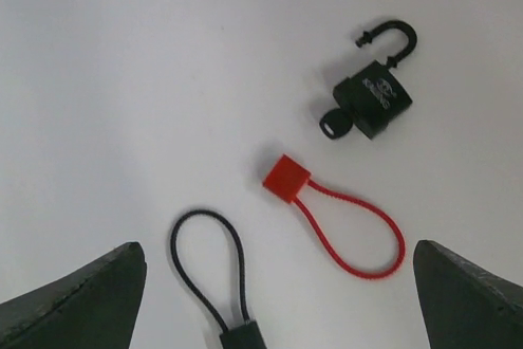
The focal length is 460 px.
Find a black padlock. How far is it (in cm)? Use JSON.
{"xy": [371, 96], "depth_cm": 39.7}
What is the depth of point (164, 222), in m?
0.410
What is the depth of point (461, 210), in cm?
40.7
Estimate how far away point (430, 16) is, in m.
0.434
